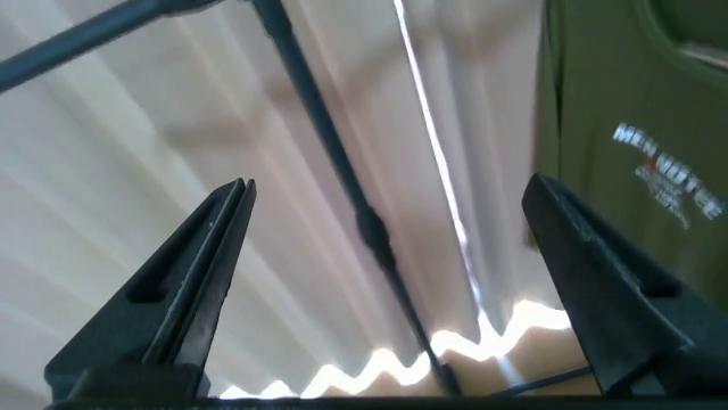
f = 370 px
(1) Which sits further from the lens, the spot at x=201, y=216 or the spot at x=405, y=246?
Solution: Comparing the spot at x=405, y=246 with the spot at x=201, y=216, the object at greater depth is the spot at x=405, y=246.
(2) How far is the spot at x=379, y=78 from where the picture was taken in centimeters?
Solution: From the lens, the spot at x=379, y=78 is about 57cm away.
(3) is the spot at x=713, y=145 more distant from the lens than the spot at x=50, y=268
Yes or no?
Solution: No.
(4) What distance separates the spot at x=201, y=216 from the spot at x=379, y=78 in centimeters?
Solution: The spot at x=379, y=78 lies at a distance from the spot at x=201, y=216 of about 49cm.
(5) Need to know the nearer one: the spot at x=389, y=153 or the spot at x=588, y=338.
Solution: Checking the spot at x=389, y=153 against the spot at x=588, y=338, the one with less depth is the spot at x=588, y=338.
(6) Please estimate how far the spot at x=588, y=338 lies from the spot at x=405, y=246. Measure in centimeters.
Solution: The distance separating the spot at x=588, y=338 and the spot at x=405, y=246 is roughly 77cm.
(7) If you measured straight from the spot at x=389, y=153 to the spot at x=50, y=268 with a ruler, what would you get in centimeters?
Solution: Going straight from the spot at x=389, y=153 to the spot at x=50, y=268 covers 70cm.
